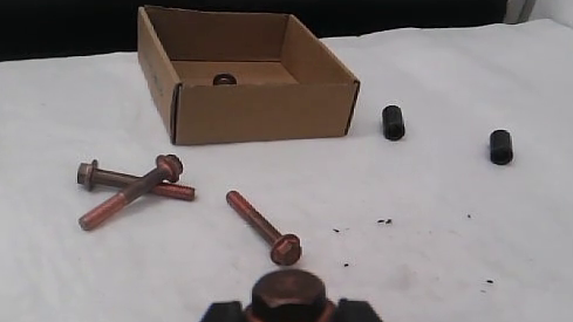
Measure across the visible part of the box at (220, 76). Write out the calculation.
Actual size ≈ 16.9 cm
Edges: (145, 76), (353, 76)
Apparent size = 353 - 145 = 208 px
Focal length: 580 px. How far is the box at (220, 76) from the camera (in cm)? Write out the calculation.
Distance from the camera = focal length × actual size / apparent size = 580 × 16.9 / 208 = 47.1 cm
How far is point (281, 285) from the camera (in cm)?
11.1
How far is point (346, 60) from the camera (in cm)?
61.7
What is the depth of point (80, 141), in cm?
40.9
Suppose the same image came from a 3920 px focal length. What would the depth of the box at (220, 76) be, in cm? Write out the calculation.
Distance from the camera = focal length × actual size / apparent size = 3920 × 16.9 / 208 = 318.5 cm
